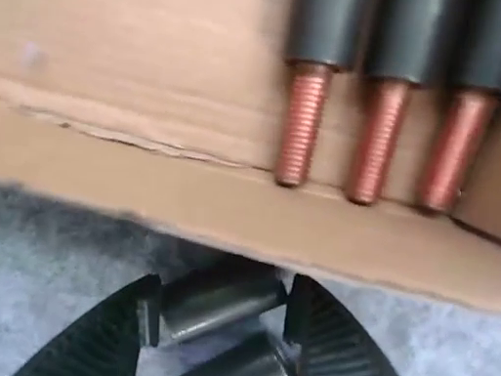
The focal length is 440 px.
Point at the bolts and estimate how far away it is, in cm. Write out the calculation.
Pixel: (378, 152)
Edges: (359, 203), (395, 80)
Size in pixels = sqrt((395 - 359)**2 + (203 - 80)**2) = 128 px
Real size ~ 3.3 cm
Distance = focal length * real size / size in pixels = 440 * 3.3 / 128 = 11.3 cm
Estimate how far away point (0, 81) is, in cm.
12.9
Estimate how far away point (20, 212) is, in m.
0.138
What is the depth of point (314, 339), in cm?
9.7
